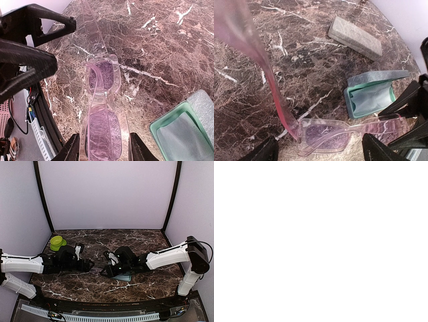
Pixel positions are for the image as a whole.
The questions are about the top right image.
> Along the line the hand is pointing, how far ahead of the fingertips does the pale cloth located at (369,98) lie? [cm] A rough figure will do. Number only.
14
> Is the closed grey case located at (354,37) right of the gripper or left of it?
right
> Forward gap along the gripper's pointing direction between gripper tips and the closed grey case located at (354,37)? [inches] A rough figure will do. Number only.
9
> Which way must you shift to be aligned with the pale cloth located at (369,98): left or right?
right
